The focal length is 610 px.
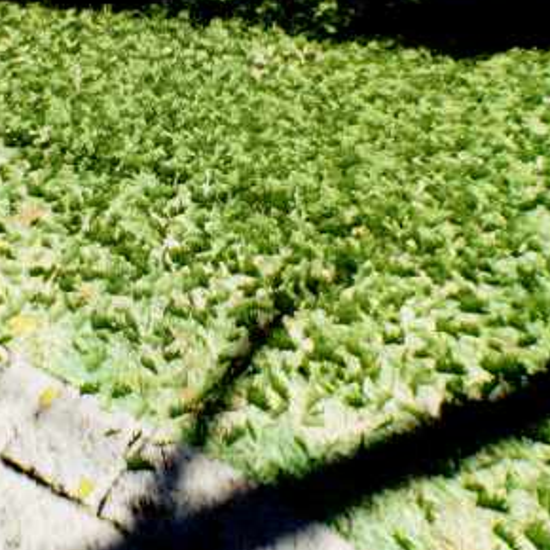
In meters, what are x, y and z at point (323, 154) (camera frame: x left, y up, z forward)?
(-0.28, 0.74, 3.66)

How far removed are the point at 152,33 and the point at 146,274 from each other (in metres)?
3.12

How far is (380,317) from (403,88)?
2.09 metres

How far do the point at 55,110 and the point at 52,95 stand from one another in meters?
0.36

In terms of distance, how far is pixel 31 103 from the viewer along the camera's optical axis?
4242 mm

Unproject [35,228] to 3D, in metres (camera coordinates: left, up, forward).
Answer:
(1.36, 0.26, 3.29)

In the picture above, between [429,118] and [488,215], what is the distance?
0.93 m

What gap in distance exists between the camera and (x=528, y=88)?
4135mm

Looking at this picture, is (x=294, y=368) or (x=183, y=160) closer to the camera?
(x=294, y=368)

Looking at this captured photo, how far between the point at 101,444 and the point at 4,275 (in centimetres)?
101

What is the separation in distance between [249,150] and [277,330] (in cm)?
143

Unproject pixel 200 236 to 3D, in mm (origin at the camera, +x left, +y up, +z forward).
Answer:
(404, 219, 3206)

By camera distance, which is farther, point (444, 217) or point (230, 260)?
point (444, 217)

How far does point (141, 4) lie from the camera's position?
5.65 meters

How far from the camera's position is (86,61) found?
15.5 ft

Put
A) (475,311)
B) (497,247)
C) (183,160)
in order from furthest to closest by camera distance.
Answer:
(183,160) > (497,247) > (475,311)

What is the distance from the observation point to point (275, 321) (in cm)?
278

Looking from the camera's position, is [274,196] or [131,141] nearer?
[274,196]

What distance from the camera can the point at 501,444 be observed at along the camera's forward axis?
2455 mm

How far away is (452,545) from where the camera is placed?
2.21 metres

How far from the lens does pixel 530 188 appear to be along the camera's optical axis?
3485 millimetres

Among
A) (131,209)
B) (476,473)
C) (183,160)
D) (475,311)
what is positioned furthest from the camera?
(183,160)

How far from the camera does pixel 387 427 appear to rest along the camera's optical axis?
2.49 meters
